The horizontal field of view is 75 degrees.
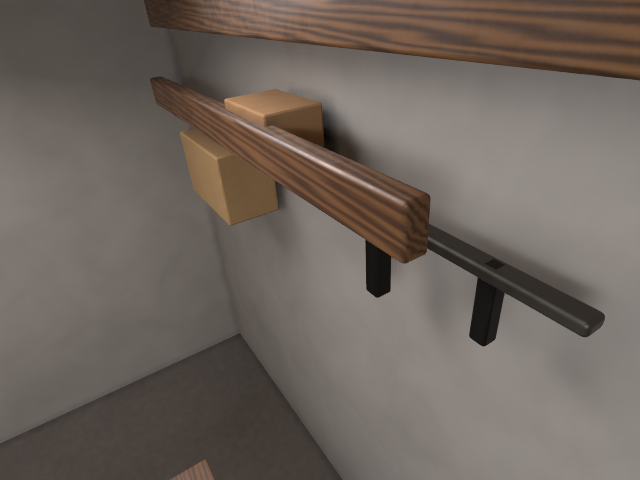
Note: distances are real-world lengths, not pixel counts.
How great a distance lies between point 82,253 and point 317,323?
1536 millimetres

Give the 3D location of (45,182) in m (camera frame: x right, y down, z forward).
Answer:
(-1.444, -0.302, 2.210)

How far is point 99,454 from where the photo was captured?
253.9cm

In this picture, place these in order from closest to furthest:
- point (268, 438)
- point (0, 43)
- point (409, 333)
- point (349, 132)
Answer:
1. point (349, 132)
2. point (409, 333)
3. point (0, 43)
4. point (268, 438)

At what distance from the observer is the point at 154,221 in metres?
2.612

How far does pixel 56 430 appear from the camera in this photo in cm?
270.5

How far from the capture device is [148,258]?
268.9cm

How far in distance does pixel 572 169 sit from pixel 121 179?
7.658 feet

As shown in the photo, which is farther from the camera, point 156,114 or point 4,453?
point 4,453

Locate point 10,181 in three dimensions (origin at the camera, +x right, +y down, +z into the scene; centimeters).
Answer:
(-156.5, -29.6, 212.5)

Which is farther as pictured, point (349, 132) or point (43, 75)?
point (43, 75)

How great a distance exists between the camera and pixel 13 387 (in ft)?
8.385

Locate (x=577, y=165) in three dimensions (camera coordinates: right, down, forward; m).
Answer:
(0.405, -0.117, 0.660)

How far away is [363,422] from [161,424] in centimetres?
156.2

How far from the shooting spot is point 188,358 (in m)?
3.162

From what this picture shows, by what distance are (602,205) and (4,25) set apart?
7.861 ft

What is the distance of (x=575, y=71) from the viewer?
443 mm

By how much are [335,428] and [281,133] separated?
64.37 inches

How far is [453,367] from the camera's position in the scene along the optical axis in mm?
1109

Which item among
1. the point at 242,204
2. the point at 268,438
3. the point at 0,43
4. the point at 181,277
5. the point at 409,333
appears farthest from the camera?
the point at 181,277

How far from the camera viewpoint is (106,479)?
240.2 centimetres

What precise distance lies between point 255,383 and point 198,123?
2.009 m

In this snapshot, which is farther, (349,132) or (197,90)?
(197,90)
